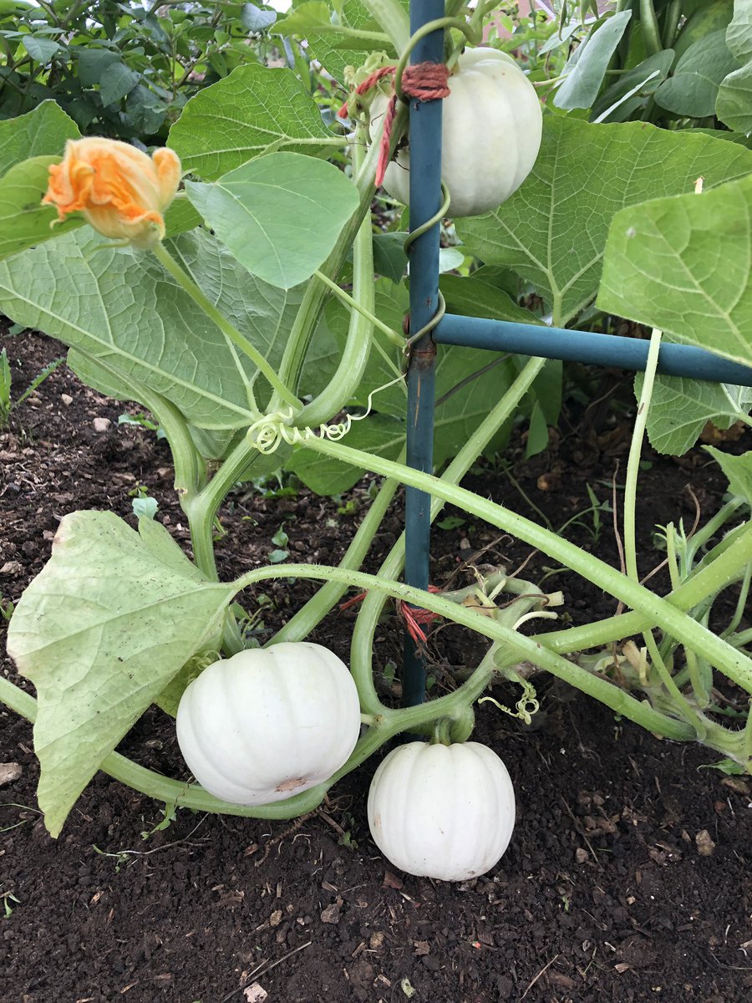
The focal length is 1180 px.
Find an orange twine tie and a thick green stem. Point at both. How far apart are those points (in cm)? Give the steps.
Orange twine tie: at (411, 86), depth ≈ 69.0 cm
Thick green stem: at (491, 633), depth ≈ 73.3 cm
Offset in the image plane ≈ 32.8 cm
Depth offset = 73.3 − 69.0 = 4.3 cm
Distance = √(offset in the image plane² + depth offset²) = √(32.8² + 4.3²) = 33.1 cm
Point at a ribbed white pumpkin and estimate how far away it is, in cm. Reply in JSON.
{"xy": [267, 721], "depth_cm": 72.8}
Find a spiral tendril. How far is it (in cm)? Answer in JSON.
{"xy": [296, 435], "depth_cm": 73.1}
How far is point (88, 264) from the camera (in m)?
0.823
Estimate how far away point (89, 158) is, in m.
0.581
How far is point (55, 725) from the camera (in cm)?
70.5
